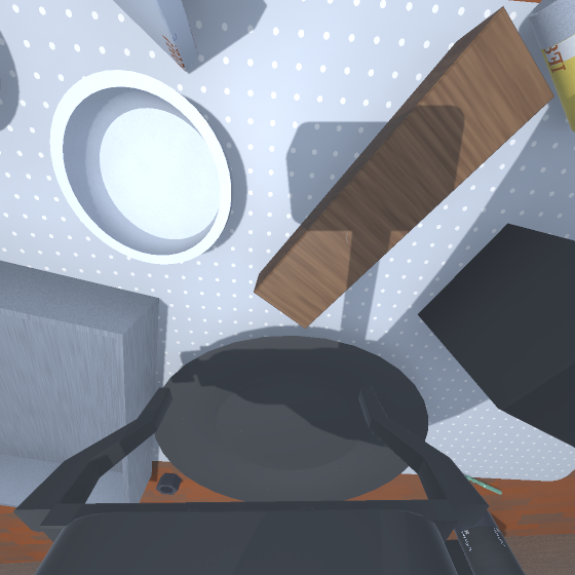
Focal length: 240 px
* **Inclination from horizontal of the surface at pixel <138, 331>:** 90°
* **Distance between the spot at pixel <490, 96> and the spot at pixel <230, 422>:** 246 mm
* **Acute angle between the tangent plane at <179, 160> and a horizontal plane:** 0°
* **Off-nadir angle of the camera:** 27°
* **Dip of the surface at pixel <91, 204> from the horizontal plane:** 83°
